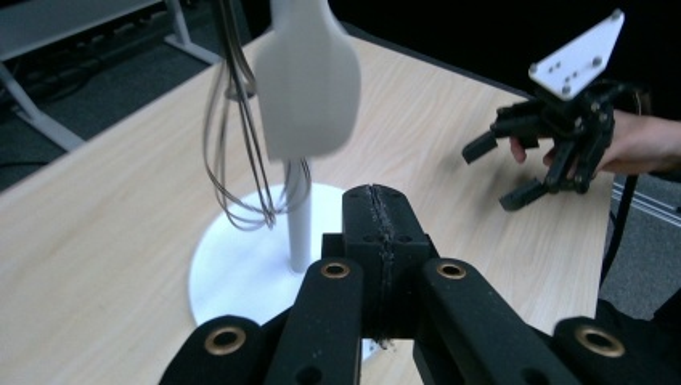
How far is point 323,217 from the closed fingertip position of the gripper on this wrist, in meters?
0.268

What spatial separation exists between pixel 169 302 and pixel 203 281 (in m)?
0.035

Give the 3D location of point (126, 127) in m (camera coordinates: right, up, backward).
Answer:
(-0.289, 0.088, -0.465)

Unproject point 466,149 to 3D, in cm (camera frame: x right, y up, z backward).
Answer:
(14.3, 4.9, -39.6)

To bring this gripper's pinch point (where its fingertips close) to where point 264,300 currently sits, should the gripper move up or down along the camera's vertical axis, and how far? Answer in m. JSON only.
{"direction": "down", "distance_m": 0.091}

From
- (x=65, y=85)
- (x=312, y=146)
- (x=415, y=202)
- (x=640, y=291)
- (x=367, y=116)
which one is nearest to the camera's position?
(x=312, y=146)

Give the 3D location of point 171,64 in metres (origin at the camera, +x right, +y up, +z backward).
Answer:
(-0.847, 0.639, -1.730)

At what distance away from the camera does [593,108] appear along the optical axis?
309 millimetres

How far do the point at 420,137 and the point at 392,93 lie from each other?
0.335ft

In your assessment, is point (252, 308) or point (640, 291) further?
point (640, 291)

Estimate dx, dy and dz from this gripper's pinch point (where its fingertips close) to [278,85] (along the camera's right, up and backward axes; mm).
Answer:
(-41, 61, -61)

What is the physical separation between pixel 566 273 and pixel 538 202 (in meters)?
0.093

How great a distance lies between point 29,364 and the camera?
0.933 feet

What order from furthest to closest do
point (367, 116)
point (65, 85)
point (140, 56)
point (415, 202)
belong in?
point (140, 56) → point (65, 85) → point (367, 116) → point (415, 202)

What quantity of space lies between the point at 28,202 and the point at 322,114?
1.286 feet

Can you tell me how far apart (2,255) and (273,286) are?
0.273m

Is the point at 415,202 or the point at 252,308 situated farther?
the point at 415,202

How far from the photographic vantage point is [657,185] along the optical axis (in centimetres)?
137.1

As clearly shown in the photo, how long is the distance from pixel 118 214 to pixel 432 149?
388 mm

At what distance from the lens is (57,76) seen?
162.2 cm

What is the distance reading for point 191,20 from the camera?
2040mm

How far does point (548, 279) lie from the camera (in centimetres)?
35.8

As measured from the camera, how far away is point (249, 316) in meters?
0.309

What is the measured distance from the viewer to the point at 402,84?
0.562 metres

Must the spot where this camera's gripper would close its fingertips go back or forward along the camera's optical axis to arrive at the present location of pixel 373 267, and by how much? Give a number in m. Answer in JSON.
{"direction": "back", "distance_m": 0.033}

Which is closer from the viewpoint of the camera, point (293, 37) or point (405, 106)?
point (293, 37)

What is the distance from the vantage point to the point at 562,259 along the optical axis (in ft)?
1.230
